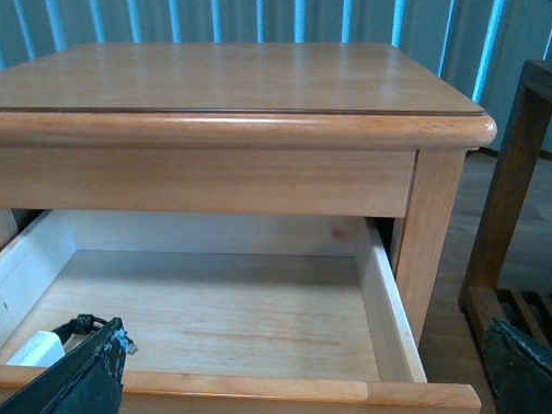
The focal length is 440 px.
Looking at the drawer at pixel x=387, y=303 and the darker wooden stand at pixel x=524, y=182, the one further back is the darker wooden stand.
The 3D distance between the drawer at pixel x=387, y=303 and the darker wooden stand at pixel x=524, y=182 comes to 50 cm.
The charger at pixel x=39, y=348 appears at a camera distance of 32 cm.
Judging by eye, pixel x=220, y=318 is 41 cm from the camera.
Taking depth into account, the charger at pixel x=39, y=348 and pixel x=382, y=133 are 31 cm apart.
When pixel x=382, y=133 and pixel x=310, y=309 are compared by camera distance, the farther is pixel x=310, y=309.
Pixel x=286, y=380 lies at roughly 22 cm from the camera.
Pixel x=157, y=172 is at a depth of 35 cm.
